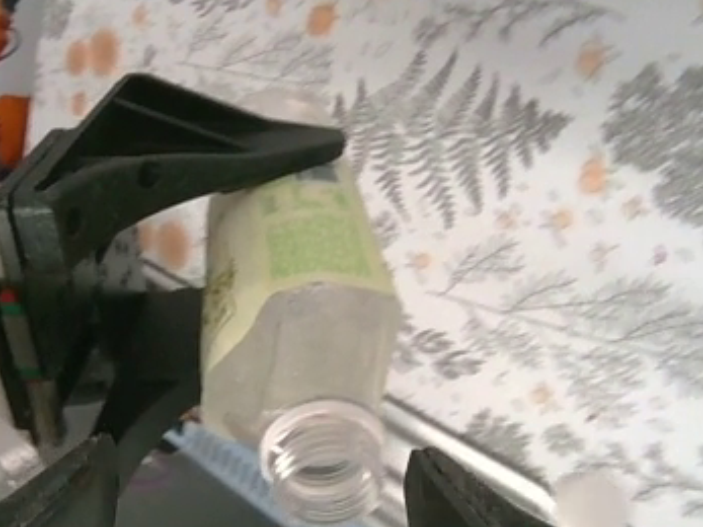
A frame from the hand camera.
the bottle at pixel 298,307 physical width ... 5.5 centimeters.
